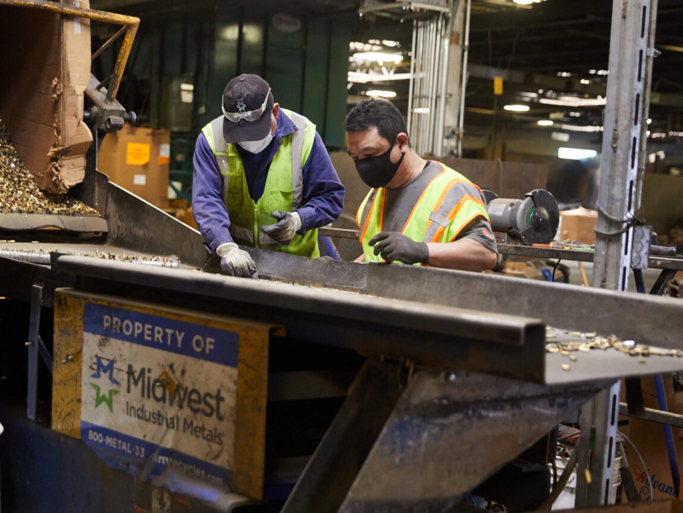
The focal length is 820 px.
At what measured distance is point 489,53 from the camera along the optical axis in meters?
13.7

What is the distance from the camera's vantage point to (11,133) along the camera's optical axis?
179 inches

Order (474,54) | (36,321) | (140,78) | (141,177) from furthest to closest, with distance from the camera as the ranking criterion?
1. (474,54)
2. (140,78)
3. (141,177)
4. (36,321)

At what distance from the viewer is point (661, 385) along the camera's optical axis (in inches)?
129

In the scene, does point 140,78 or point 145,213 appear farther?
point 140,78

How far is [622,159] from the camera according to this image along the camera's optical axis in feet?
8.64

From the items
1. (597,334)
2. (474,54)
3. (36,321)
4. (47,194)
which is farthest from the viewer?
(474,54)

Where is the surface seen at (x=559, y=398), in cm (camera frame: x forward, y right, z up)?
(181, 48, -31)

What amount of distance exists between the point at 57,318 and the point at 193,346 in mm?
622

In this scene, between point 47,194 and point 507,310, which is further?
point 47,194

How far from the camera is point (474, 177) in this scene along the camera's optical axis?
8490 mm

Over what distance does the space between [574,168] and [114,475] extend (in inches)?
789

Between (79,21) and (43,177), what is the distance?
82 centimetres

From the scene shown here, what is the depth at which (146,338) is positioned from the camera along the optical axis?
2.17m

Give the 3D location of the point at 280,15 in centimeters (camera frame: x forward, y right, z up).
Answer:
(1062, -78, 311)

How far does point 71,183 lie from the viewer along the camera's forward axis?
4.21 m

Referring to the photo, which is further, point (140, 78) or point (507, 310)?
point (140, 78)

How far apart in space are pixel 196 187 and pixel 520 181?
5.96 metres

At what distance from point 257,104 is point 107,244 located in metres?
1.37

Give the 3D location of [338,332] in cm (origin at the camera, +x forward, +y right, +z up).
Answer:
(177, -1, -16)

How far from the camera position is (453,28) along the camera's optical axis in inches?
353

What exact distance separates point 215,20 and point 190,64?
0.80m

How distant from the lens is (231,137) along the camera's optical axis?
3.36 meters
